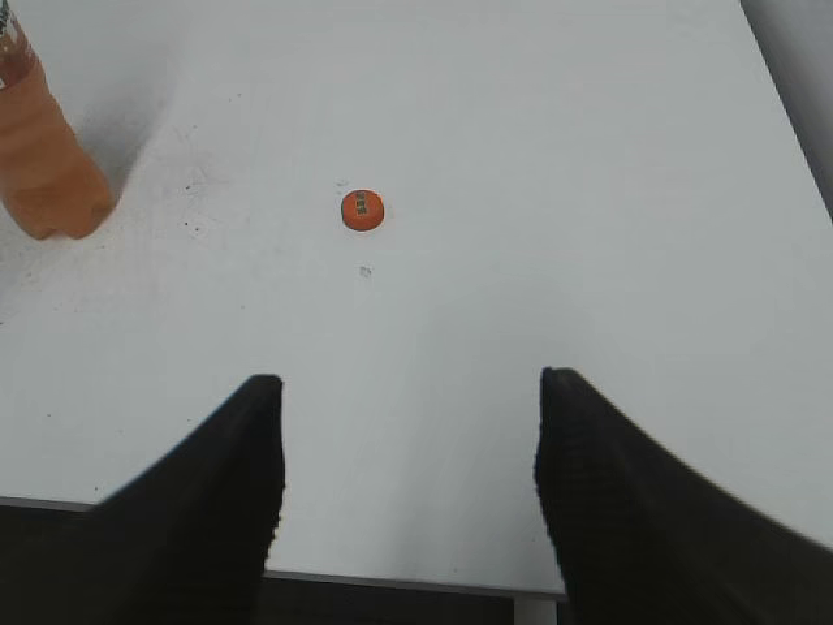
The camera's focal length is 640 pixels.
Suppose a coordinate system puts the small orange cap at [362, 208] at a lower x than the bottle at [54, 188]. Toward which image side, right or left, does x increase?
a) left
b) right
a)

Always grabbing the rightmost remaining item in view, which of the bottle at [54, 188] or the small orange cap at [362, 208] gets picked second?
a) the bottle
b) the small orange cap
a)

